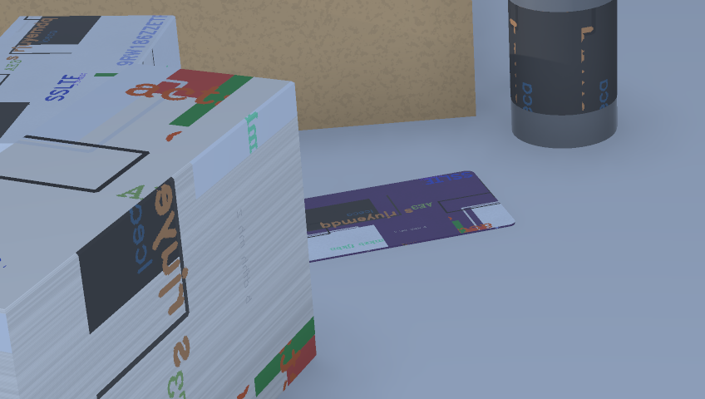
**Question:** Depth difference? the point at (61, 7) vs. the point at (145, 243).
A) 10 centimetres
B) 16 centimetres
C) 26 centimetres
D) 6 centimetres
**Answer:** C

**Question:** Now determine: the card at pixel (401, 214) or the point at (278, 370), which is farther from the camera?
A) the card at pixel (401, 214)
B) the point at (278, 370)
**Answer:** A

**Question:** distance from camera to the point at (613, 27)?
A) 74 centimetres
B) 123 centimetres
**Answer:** A

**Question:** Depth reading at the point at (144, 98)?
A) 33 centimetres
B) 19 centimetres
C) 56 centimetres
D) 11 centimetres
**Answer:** C

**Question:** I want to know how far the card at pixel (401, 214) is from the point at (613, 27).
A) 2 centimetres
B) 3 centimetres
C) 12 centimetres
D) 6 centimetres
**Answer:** C

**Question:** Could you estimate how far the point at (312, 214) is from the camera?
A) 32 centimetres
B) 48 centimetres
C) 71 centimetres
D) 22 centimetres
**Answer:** C

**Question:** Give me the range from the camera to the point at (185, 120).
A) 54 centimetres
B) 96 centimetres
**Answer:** A

